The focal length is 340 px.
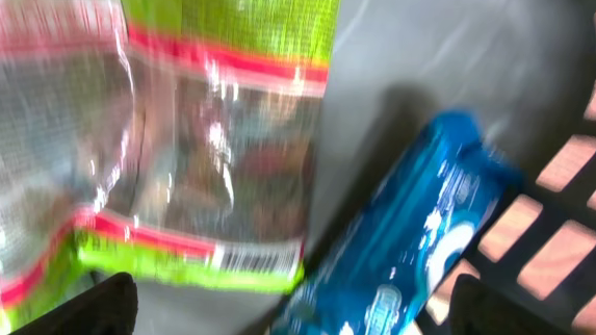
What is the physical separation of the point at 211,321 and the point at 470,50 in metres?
0.21

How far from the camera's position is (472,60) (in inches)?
7.02

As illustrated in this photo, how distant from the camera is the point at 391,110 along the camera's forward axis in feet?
0.60

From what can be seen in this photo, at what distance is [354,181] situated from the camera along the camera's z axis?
0.19 meters

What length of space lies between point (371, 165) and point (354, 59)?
5.7 cm

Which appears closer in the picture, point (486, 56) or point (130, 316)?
point (130, 316)

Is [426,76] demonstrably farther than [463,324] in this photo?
Yes

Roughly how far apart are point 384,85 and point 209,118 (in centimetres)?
9.2

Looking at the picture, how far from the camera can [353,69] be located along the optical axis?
0.17 m

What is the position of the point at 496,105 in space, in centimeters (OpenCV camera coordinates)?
(10.7, -3.3, 18.4)

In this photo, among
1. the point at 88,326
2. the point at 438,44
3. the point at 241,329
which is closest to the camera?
the point at 88,326

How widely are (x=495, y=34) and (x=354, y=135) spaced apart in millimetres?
88

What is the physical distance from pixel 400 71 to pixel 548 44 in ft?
0.25

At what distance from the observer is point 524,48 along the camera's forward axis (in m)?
0.18

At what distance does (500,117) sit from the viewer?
0.607 ft

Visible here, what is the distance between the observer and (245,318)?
19.7 cm

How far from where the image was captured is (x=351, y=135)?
0.603ft

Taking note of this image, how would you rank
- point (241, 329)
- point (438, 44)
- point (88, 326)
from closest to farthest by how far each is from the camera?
point (88, 326) < point (438, 44) < point (241, 329)

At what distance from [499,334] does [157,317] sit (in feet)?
0.61

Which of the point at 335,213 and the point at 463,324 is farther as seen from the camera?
the point at 335,213

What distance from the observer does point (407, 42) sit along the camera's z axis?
0.17 meters

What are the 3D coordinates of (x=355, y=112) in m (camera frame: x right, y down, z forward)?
(0.030, -0.029, 0.181)

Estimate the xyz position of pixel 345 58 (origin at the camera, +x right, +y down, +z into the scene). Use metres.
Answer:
(0.024, -0.055, 0.174)
